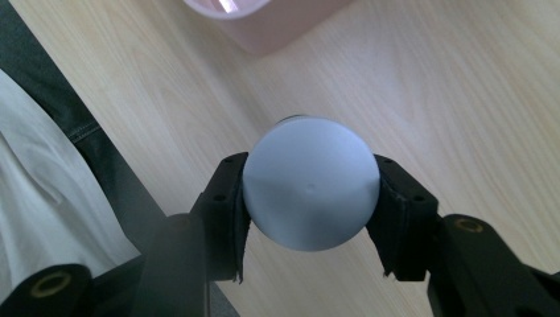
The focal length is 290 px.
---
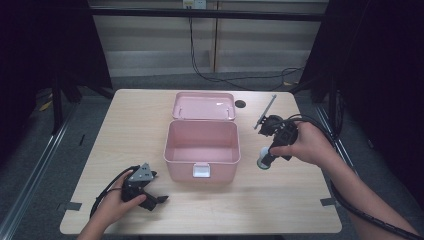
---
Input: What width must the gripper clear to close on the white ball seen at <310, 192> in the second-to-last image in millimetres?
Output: Roughly 41 millimetres.
